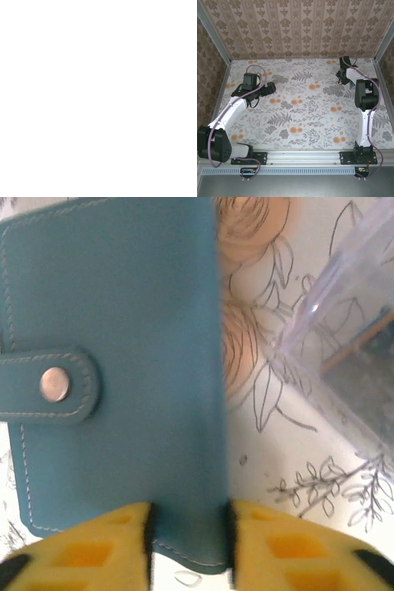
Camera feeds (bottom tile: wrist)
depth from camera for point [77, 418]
3.7 in.

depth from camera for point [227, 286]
3.7 in.

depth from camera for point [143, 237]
3.3 in.

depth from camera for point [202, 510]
3.4 in.

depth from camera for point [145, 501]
3.6 in.

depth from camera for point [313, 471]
3.6 in.

